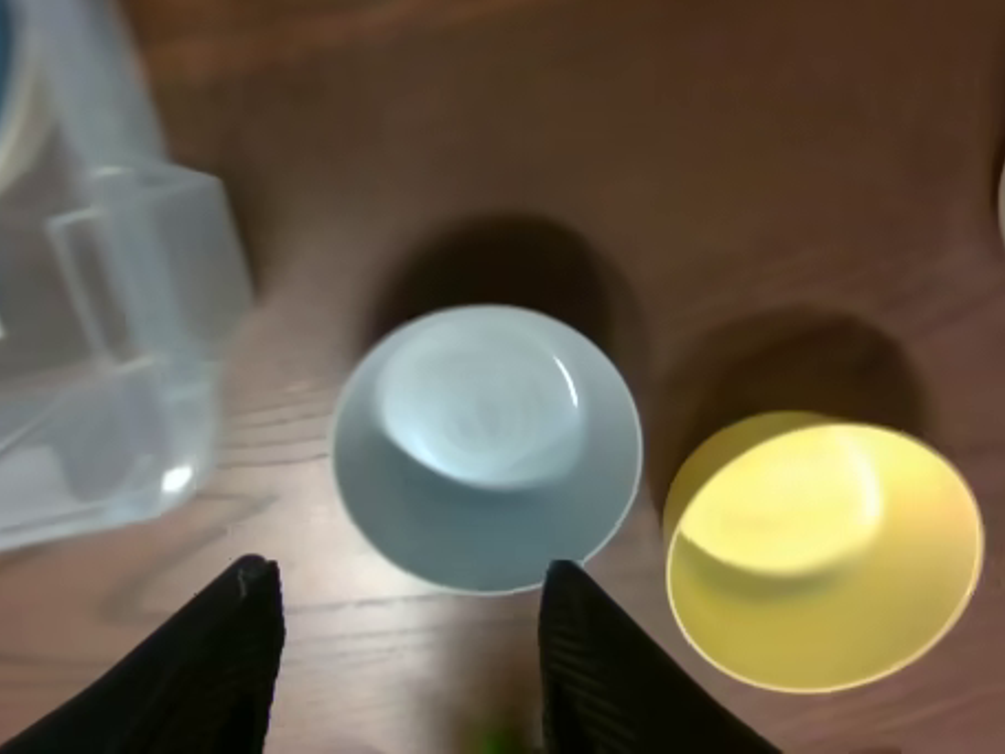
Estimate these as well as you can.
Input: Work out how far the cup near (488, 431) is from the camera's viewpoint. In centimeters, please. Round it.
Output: The camera is 32 centimeters from the cup near (488, 431).
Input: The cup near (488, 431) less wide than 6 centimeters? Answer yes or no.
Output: no
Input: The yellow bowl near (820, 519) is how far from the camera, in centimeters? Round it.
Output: Looks like 32 centimeters.
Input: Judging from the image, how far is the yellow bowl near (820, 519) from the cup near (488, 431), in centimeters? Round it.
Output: Looks like 15 centimeters.
